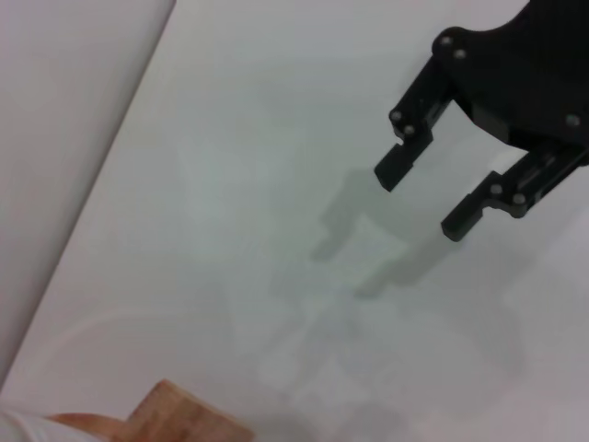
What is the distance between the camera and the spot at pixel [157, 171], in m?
0.418 m
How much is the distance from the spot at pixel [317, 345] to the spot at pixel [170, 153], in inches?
7.3 in
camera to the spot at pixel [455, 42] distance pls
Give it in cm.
21.7 cm
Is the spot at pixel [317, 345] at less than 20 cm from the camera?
no
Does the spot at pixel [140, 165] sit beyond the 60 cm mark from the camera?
no
